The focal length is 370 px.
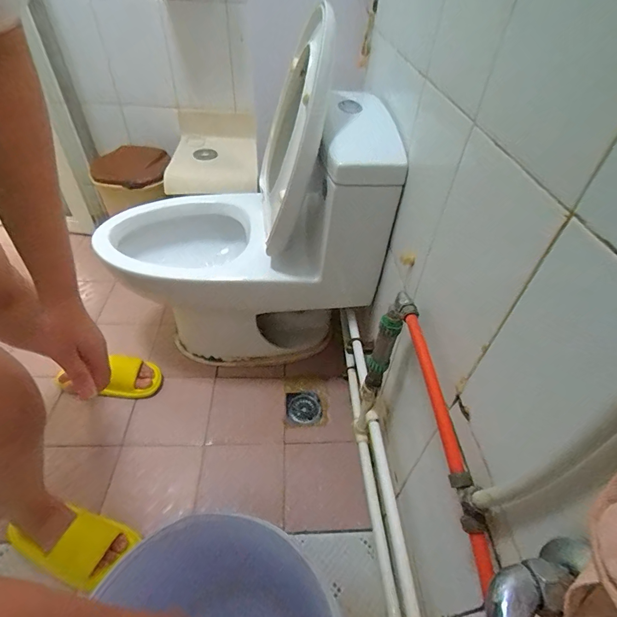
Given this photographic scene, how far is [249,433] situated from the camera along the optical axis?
96.4 centimetres

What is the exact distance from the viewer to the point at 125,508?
826 mm

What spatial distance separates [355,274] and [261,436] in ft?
1.596

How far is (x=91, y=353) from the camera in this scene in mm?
432

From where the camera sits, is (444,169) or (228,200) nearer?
(444,169)

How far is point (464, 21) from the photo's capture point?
45.9 cm

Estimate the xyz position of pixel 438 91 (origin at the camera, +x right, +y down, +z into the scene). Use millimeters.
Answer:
(188, -313, 530)

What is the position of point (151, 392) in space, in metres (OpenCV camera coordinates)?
(-0.432, 0.232, 1.012)

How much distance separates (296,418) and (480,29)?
2.911ft

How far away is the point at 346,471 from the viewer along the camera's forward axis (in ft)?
2.923

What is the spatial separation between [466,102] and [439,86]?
0.115 metres

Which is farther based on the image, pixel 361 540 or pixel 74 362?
pixel 361 540

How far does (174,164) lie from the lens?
4.710ft

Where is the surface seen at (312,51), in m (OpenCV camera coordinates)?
(0.008, -0.451, 0.645)

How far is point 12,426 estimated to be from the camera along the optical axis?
50.3 centimetres

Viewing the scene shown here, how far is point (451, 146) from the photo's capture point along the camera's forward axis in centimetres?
50.4

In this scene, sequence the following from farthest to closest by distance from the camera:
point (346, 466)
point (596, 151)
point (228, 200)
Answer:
1. point (228, 200)
2. point (346, 466)
3. point (596, 151)

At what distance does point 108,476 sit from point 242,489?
315mm

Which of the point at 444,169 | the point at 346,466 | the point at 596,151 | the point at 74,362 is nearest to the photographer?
the point at 596,151

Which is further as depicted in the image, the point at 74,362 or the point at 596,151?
the point at 74,362

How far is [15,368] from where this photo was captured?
0.494m

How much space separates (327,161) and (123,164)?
1085 millimetres

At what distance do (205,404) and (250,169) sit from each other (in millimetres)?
879
